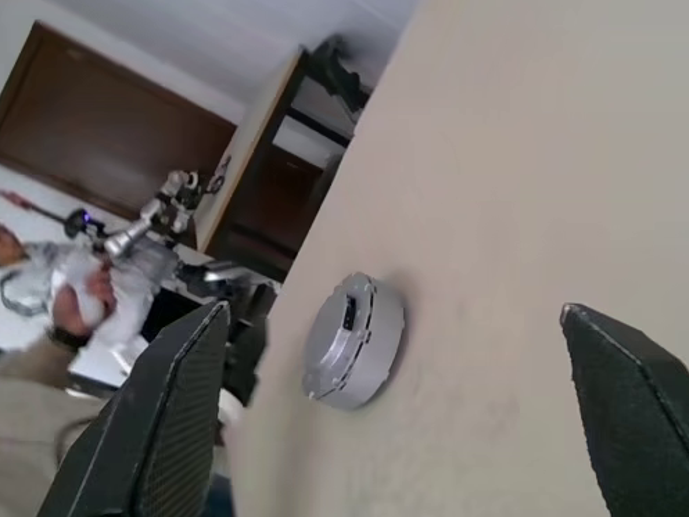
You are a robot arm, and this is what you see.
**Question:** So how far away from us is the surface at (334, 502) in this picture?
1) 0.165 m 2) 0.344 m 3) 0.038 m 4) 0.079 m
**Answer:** 2

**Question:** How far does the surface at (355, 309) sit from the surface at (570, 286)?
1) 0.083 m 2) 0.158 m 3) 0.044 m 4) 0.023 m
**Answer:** 2

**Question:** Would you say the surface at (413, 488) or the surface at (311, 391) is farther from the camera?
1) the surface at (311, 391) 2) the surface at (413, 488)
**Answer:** 1

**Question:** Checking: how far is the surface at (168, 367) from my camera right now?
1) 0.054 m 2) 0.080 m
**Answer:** 2

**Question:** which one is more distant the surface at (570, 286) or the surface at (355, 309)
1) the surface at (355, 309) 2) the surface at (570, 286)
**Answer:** 1

